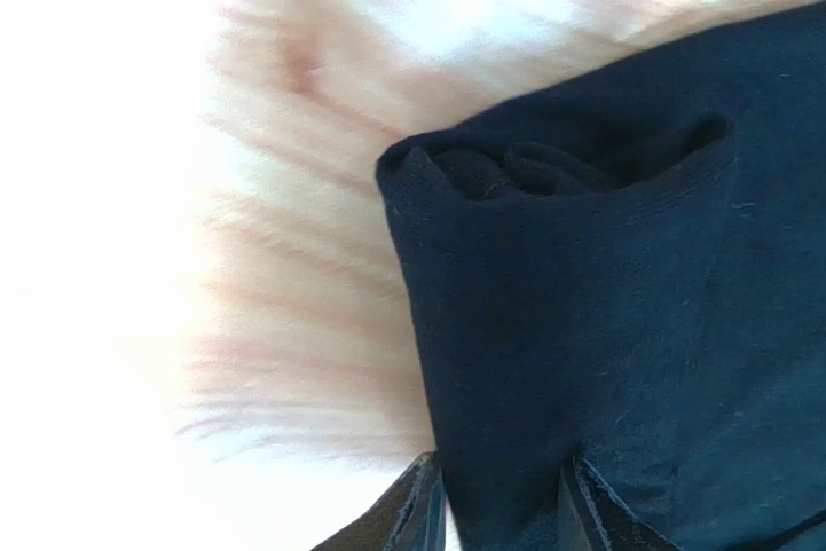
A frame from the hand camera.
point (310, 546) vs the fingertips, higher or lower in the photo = lower
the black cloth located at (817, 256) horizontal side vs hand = right
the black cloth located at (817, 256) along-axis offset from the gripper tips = 42 millimeters
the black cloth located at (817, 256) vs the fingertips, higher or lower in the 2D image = higher
